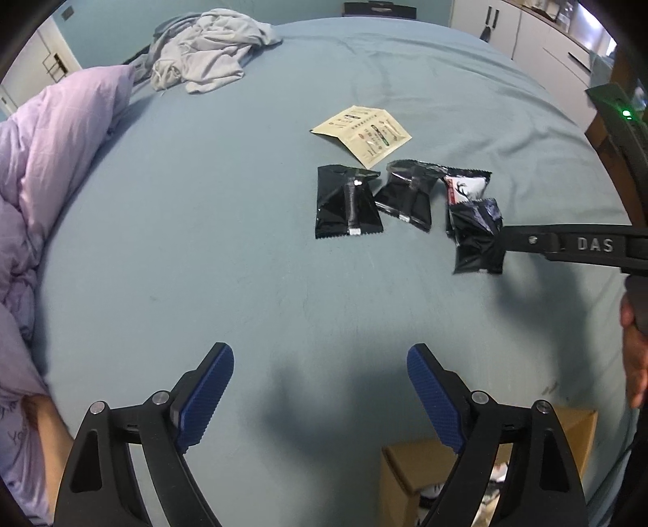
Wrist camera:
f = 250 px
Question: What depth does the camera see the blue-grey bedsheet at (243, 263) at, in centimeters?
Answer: 20.5 cm

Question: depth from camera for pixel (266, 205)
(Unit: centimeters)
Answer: 22.1 cm

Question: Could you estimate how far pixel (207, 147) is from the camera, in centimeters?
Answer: 25.9 cm

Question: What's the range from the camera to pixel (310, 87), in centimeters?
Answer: 28.2 cm

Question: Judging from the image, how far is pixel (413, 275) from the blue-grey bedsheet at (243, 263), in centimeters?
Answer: 14.1 cm

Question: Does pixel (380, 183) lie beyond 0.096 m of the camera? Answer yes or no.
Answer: Yes

